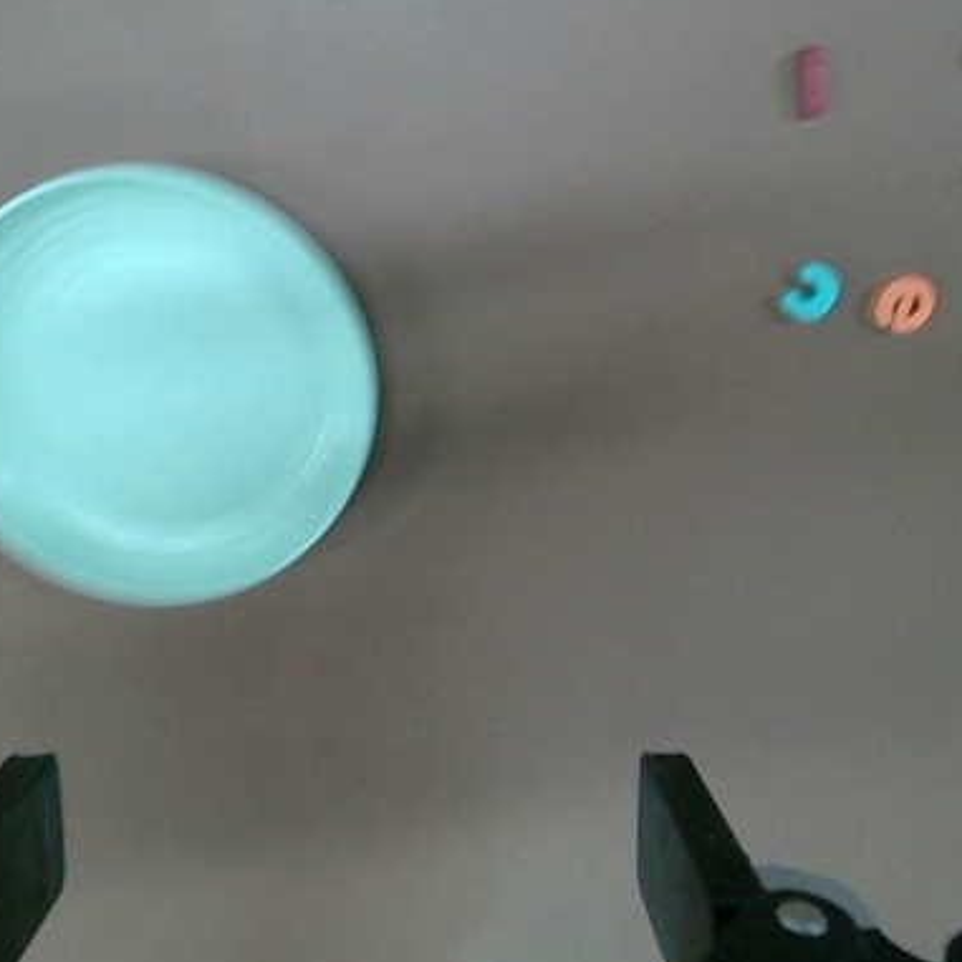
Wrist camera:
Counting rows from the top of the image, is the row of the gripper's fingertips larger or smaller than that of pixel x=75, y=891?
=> smaller
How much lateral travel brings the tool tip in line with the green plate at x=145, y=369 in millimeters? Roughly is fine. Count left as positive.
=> 112
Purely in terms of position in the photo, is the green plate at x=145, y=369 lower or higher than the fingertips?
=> higher
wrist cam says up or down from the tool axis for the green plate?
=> up
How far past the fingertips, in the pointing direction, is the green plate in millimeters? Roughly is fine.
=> 285
